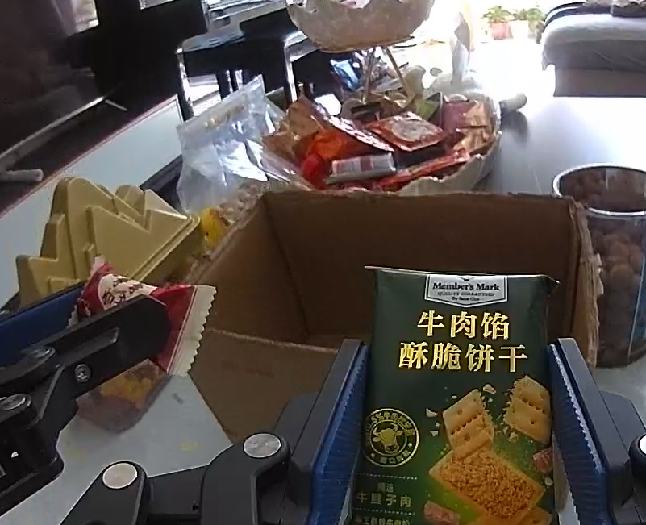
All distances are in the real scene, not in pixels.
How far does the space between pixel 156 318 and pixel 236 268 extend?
19.1 centimetres

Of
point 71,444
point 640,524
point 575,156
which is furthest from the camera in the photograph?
point 575,156

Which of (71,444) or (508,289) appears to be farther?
(71,444)

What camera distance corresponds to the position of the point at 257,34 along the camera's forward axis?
199.4 centimetres

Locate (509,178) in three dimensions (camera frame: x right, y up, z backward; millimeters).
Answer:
(254, 115, -643)

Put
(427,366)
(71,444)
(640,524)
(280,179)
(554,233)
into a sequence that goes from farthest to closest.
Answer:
1. (280,179)
2. (71,444)
3. (554,233)
4. (427,366)
5. (640,524)

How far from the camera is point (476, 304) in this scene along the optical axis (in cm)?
11.7

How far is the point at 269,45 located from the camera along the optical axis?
77.16 inches

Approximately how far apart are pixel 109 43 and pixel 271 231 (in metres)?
1.742

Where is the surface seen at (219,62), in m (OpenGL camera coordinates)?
(-0.510, 0.882, -2.121)

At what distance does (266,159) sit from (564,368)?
1.571 feet

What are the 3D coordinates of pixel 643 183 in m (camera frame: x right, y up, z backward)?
(0.246, 0.059, -0.323)

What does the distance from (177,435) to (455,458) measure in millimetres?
347

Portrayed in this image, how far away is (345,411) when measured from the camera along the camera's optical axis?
0.097 meters

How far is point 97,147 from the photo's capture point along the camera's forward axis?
1.396 metres

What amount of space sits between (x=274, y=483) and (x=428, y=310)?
6.0 cm

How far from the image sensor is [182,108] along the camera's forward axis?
1.717 m

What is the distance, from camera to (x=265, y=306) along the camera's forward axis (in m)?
0.385

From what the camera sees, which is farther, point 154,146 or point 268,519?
point 154,146

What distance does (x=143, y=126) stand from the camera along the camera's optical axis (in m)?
1.560

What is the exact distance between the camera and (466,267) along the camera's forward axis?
34.2 cm

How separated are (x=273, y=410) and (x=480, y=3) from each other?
155.48 inches

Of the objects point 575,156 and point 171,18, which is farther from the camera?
point 171,18
